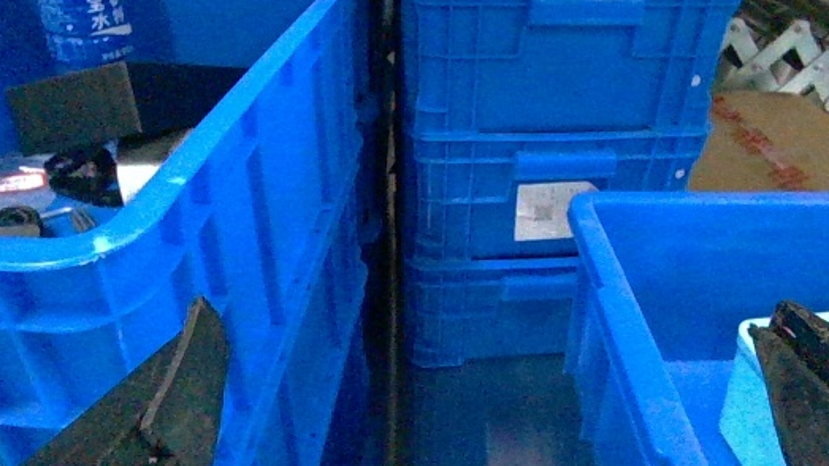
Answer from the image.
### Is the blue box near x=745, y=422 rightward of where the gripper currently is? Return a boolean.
True

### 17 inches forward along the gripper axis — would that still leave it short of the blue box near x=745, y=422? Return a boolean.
False

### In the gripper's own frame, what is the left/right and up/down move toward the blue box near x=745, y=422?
8.3 inches to the right, 12.1 inches down

